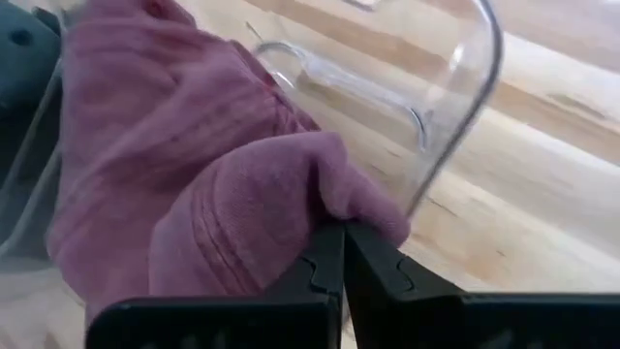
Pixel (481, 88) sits 18.8 centimetres from the camera.
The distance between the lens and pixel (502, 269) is 17.8 centimetres.
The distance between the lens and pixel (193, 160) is 12.9 centimetres.
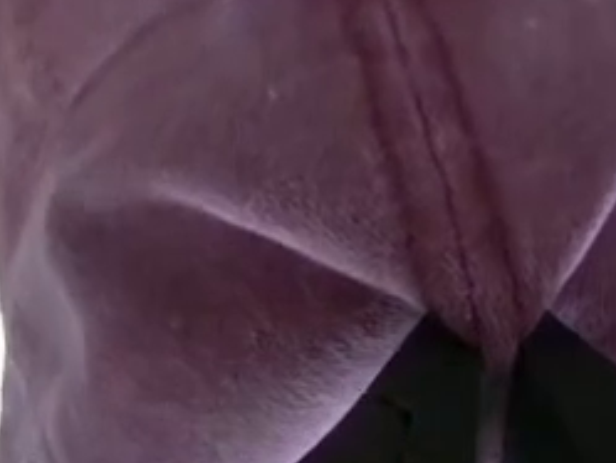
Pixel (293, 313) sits 10.4 centimetres from the camera.
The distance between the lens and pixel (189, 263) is 11.1 centimetres.
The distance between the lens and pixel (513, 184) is 9.6 centimetres.
